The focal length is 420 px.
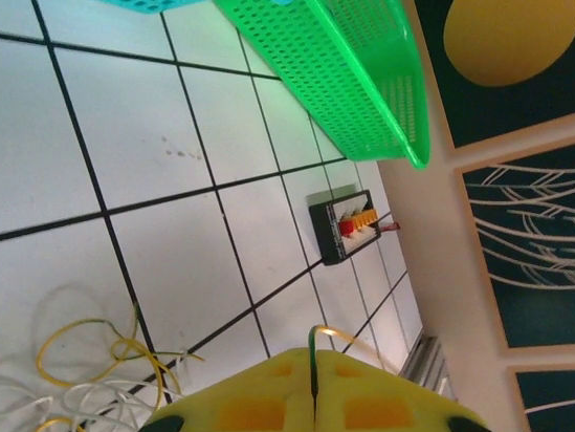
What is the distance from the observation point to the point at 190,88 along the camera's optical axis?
32.7 cm

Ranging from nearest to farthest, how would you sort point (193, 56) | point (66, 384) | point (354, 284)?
1. point (66, 384)
2. point (193, 56)
3. point (354, 284)

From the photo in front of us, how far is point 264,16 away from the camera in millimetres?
366

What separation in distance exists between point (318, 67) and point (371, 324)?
12.18 inches

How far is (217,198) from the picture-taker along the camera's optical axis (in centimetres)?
32.7

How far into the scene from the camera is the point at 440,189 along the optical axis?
68.4 cm

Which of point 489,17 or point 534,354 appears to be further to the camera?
point 534,354

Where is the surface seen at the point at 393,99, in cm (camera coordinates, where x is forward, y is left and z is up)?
(59.9, -15.4, 17.0)

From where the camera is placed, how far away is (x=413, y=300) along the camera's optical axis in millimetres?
665

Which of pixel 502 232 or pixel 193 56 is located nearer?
pixel 193 56

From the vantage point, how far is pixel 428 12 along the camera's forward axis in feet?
2.115

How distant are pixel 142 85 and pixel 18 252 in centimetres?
14.1

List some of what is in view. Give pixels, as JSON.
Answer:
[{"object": "thin yellow wire", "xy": [313, 358]}]

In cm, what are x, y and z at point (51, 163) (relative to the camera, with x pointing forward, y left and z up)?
(22.4, 12.5, 2.8)

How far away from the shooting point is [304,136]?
1.547 feet

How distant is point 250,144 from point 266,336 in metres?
0.170

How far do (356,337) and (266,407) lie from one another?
16.66 inches

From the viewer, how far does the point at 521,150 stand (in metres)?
0.618
